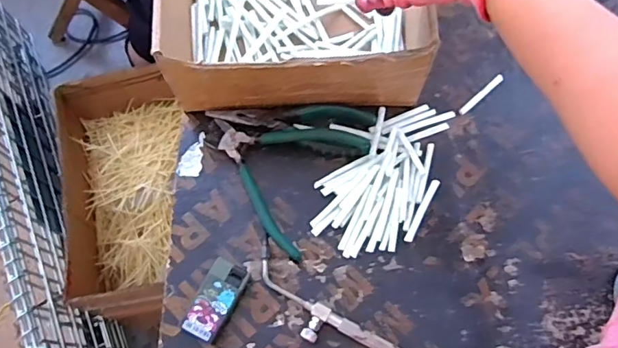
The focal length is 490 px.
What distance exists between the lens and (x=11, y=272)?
632 millimetres

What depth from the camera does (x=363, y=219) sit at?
0.44m

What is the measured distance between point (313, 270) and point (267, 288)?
4.3cm

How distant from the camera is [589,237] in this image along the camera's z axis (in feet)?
1.43

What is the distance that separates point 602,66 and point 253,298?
0.31m

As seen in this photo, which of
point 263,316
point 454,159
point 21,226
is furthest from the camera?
point 21,226

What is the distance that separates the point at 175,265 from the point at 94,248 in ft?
1.45

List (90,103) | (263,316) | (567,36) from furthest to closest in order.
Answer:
(90,103) → (263,316) → (567,36)

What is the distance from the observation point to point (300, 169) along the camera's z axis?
0.47 metres

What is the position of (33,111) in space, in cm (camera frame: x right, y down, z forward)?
(-51.5, -11.4, 93.5)

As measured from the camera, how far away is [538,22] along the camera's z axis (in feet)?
0.94

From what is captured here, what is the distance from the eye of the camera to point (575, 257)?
1.418 feet

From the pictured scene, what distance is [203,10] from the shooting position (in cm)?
52.0

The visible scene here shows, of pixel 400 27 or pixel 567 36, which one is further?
pixel 400 27

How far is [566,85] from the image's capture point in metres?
0.28

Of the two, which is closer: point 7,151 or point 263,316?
point 263,316

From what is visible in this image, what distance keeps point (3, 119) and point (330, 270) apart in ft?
2.14

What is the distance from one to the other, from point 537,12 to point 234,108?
0.931 feet

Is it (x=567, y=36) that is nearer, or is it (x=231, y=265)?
(x=567, y=36)

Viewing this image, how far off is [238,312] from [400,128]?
0.749ft

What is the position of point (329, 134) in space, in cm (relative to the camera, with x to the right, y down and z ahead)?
(1.9, -3.6, 45.9)

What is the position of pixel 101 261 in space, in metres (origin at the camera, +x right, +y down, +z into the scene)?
(-0.344, 0.148, 0.809)

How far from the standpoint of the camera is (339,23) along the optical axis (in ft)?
1.74
